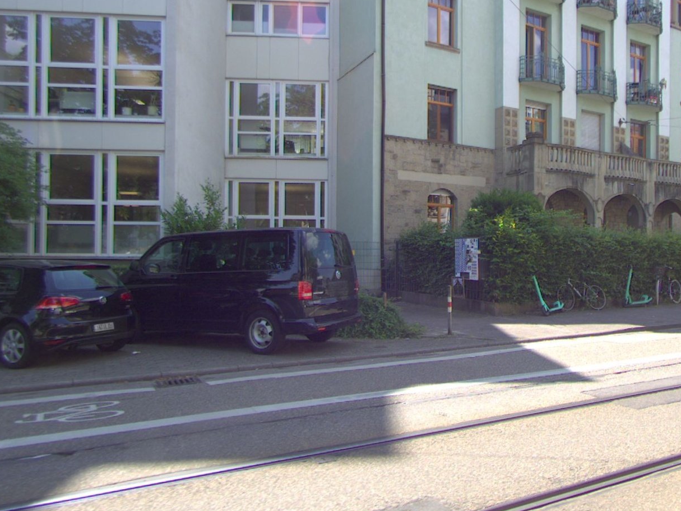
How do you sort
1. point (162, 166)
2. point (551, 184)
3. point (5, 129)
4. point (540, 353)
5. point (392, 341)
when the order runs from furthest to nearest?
point (551, 184)
point (162, 166)
point (5, 129)
point (392, 341)
point (540, 353)

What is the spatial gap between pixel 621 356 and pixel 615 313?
18.0ft

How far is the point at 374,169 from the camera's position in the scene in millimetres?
18648

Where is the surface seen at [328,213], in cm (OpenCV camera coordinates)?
(-40, -157, 2150)

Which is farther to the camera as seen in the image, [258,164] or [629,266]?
[258,164]

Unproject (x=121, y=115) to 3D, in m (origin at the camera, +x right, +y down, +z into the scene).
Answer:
(-6.09, -3.80, 16.32)

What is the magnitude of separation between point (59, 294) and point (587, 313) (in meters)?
10.8

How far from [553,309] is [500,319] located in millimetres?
2314

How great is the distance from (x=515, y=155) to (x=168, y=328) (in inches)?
544

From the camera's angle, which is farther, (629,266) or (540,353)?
(629,266)

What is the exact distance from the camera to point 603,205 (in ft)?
74.3

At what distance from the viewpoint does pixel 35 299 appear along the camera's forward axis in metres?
8.03

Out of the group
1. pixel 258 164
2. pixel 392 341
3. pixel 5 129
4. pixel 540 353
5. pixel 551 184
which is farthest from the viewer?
pixel 258 164

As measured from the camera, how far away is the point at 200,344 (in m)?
9.49

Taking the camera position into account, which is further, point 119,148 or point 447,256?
point 119,148

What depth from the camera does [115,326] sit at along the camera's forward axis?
8.67 metres

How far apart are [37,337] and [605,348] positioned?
8.33 metres

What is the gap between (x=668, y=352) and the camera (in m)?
8.04

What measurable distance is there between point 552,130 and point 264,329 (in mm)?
17149

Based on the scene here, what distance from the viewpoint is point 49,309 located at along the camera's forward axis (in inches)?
315

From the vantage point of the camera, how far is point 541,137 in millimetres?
19087

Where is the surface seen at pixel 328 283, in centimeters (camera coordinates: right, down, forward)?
(-16, 44, 910)

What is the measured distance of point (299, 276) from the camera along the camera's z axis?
8621mm
